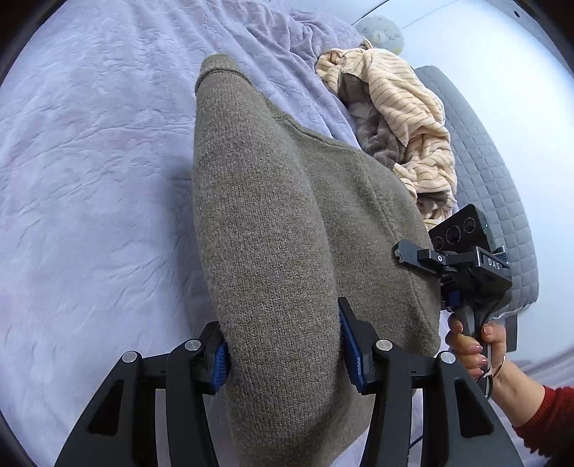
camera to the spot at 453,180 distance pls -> Close to 0.471 metres.
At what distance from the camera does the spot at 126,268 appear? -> Approximately 0.129 metres.
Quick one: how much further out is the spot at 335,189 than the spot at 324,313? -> I'd say 0.074 metres.
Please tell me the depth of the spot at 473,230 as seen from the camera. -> Estimated at 0.191 metres.
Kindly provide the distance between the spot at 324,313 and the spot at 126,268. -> Around 0.139 metres, point to point.
